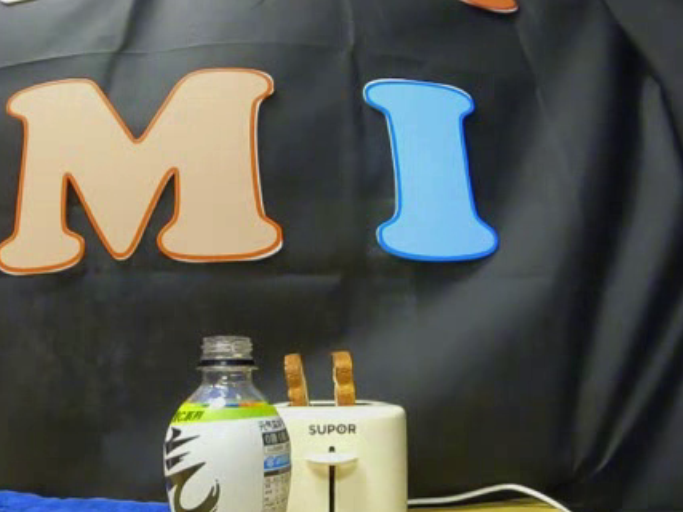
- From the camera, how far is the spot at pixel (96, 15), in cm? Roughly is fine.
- 76 cm
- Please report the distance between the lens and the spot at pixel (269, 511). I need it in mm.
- 218 mm
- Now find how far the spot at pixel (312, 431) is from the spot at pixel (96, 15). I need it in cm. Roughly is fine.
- 86 cm
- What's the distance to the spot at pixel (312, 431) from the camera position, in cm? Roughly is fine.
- 41 cm
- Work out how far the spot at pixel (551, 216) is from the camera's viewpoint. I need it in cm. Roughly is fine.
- 75 cm
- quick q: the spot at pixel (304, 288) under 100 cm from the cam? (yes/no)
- Yes
